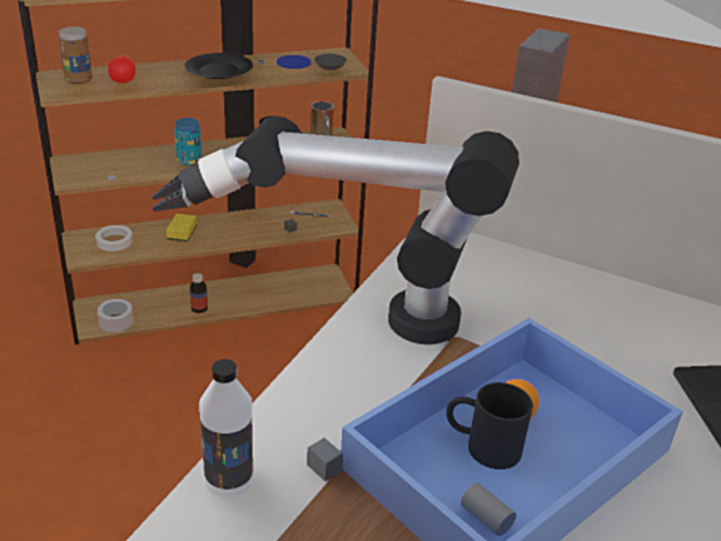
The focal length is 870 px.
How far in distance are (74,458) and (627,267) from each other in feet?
4.621

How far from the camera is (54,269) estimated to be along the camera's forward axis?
2.821 m

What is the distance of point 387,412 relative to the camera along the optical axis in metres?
1.171

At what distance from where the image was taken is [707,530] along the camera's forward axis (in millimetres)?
1126

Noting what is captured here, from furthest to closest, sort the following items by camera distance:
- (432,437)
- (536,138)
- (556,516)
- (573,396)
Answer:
(536,138) → (573,396) → (432,437) → (556,516)

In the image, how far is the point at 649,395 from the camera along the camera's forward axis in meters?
1.218

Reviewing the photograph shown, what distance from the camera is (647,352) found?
1417 mm

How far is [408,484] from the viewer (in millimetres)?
1057

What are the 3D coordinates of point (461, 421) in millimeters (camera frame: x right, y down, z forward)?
(143, 216, 1255)

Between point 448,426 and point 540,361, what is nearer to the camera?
point 448,426

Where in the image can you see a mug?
[492,432]

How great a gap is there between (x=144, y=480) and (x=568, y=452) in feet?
4.061

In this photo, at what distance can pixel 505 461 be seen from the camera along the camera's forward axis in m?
1.175

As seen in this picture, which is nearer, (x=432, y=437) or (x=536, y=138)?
(x=432, y=437)

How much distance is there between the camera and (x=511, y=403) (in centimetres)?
120.5

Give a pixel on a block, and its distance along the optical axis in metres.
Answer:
(324,458), 1.132 metres

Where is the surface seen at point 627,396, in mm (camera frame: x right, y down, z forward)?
(373, 176, 1246)

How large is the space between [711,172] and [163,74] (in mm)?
1420

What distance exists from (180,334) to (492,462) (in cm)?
157.7

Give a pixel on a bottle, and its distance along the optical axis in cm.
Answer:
(227,432), 105.0 cm

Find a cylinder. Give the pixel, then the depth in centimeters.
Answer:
[488,509], 108.4 centimeters
